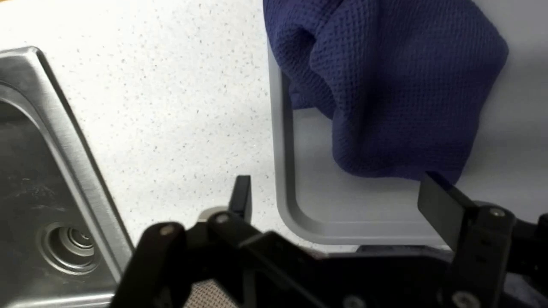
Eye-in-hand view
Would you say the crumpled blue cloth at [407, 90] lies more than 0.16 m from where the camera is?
Yes.
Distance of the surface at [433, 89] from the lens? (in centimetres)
Close to 26.9 cm.
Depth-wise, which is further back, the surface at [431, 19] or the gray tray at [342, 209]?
The gray tray at [342, 209] is deeper.
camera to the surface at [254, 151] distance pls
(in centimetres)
That's 33.5 cm.
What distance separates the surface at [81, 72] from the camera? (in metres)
Looks like 0.315 m.
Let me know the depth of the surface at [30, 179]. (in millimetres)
Roughly 521 mm.
